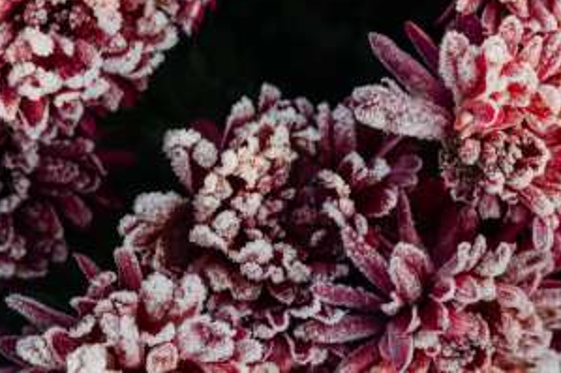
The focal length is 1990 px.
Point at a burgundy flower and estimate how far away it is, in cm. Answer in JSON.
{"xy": [267, 210], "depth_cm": 36.7}
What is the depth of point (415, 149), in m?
0.379
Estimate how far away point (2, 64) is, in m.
0.366
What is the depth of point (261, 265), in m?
0.364
